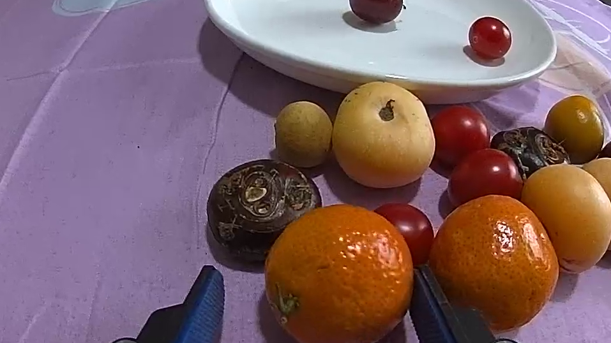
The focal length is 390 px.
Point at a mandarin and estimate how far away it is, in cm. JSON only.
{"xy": [338, 267], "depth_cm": 10.0}
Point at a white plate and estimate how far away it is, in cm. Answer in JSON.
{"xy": [278, 2], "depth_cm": 28.8}
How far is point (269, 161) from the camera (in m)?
0.153
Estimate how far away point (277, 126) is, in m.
0.170
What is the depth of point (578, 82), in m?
0.257
